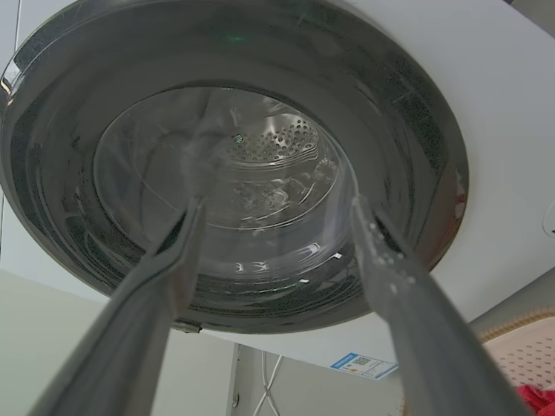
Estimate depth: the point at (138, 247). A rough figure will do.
49 centimetres
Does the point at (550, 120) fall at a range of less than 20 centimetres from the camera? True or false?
false
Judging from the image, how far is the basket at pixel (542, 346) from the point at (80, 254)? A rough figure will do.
59 centimetres
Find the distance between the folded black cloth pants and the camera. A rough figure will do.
can't see any folded black cloth pants
